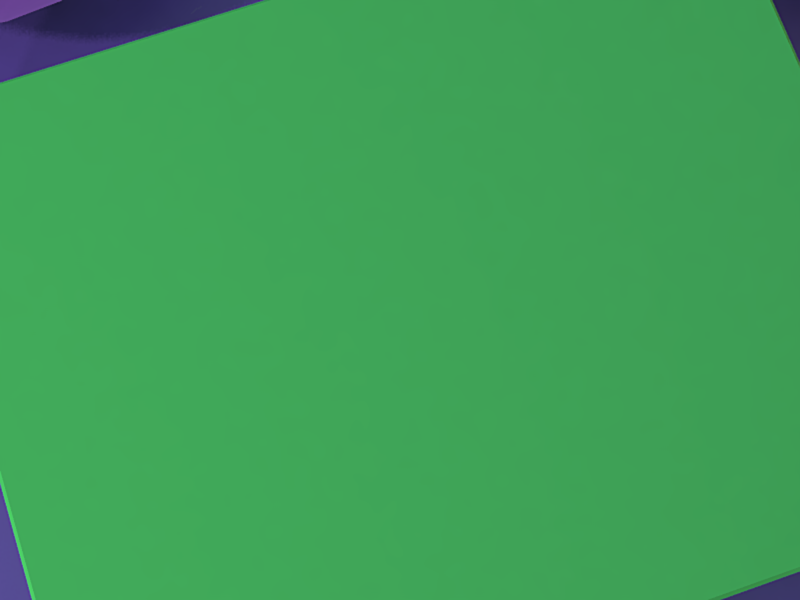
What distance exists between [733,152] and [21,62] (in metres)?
0.172

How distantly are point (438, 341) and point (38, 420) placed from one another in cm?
8.0

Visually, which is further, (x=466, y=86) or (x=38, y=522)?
(x=466, y=86)

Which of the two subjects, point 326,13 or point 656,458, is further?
point 326,13

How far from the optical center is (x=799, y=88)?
292 millimetres

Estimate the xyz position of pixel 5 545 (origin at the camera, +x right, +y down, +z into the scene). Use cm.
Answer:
(-8.8, 5.5, 31.5)

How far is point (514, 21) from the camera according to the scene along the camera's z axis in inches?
11.63

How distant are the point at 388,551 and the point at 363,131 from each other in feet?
0.280

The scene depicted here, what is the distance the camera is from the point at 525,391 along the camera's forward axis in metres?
0.276

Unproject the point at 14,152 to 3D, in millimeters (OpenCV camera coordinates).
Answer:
(-79, -30, 288)

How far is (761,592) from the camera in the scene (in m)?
0.313

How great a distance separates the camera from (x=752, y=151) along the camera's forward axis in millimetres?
289

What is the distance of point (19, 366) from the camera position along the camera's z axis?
277 mm

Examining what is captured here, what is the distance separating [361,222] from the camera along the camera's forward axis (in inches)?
11.21

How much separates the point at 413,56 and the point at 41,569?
0.127 metres

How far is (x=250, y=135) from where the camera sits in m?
0.289

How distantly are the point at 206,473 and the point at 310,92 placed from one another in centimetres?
8.1

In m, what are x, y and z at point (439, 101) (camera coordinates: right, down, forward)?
(0.008, -0.041, 0.291)

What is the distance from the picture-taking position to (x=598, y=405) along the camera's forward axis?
0.276 m

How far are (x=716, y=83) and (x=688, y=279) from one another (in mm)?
43
